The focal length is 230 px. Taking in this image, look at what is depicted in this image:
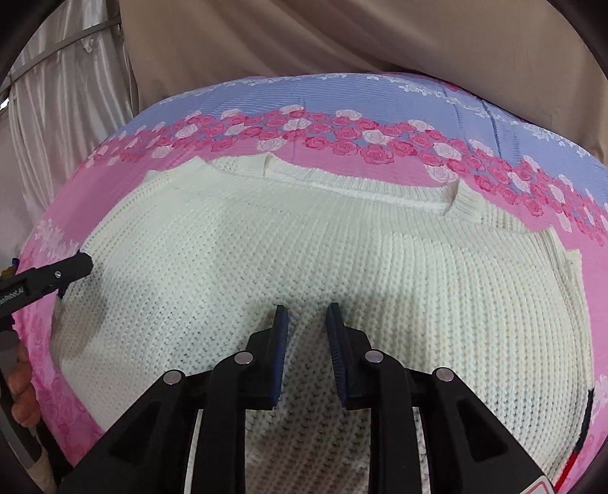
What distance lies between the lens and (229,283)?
0.425 feet

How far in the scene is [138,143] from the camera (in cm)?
35.5

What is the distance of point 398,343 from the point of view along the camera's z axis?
0.10 metres

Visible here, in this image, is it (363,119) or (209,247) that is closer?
(209,247)

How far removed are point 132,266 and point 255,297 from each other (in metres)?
0.10

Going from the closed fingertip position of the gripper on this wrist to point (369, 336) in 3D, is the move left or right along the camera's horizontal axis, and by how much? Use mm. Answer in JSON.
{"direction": "right", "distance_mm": 30}

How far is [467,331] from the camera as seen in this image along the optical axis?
9.6 centimetres

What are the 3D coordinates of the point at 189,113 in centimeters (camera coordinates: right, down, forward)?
(-22.2, -27.5, 35.8)

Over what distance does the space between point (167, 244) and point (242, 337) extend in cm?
8.6

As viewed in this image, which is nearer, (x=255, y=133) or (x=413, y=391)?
(x=413, y=391)

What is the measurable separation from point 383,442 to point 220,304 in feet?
0.35

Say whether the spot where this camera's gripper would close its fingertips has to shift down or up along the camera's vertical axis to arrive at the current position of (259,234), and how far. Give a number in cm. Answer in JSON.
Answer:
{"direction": "up", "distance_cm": 4.9}

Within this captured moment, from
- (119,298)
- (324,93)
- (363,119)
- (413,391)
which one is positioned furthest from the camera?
(324,93)

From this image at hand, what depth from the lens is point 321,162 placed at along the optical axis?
228 millimetres

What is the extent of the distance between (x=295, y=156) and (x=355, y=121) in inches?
4.41

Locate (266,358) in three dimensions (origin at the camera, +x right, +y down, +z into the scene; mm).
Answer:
(-14, 38, 80)

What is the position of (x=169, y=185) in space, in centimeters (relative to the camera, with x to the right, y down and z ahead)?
(-12.4, -6.4, 18.5)

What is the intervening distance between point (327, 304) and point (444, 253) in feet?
0.25

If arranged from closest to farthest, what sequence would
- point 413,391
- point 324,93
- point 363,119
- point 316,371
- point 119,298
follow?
1. point 413,391
2. point 316,371
3. point 119,298
4. point 363,119
5. point 324,93

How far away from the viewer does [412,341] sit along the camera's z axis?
10.0cm

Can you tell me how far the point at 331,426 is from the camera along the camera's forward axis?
3.30 inches

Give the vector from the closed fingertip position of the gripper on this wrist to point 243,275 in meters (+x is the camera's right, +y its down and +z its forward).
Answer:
(-0.036, -0.025, 0.002)

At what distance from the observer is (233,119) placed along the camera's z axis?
1.045 feet

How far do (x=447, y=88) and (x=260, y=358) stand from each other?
1.812ft

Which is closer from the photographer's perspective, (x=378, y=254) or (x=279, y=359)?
(x=279, y=359)

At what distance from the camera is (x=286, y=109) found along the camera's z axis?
31.7cm

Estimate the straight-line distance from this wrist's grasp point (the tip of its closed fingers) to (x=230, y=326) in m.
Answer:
0.04
